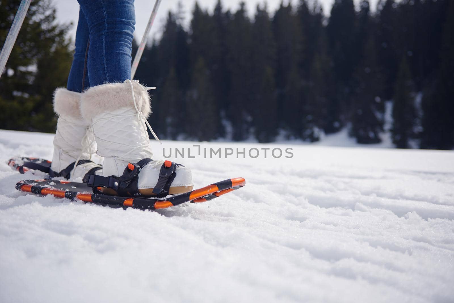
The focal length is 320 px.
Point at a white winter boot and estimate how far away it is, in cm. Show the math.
Position in the image: (129, 143)
Endpoints: (98, 85), (158, 196)
Apparent size = √((158 - 98)² + (196 - 85)²) = 126 px
Real size ≈ 30.0 cm
Depth = focal length · real size / apparent size = 320 · 30.0 / 126 = 76.2 cm
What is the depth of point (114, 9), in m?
0.801
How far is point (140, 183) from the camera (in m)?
0.742
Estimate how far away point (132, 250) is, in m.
0.497
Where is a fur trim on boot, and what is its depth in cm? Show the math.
Position in the image: (114, 99)
Endpoints: (81, 102), (148, 96)
Apparent size = √((148 - 81)² + (102 - 96)²) = 67 px
Real size ≈ 15.9 cm
Depth = focal length · real size / apparent size = 320 · 15.9 / 67 = 75.9 cm
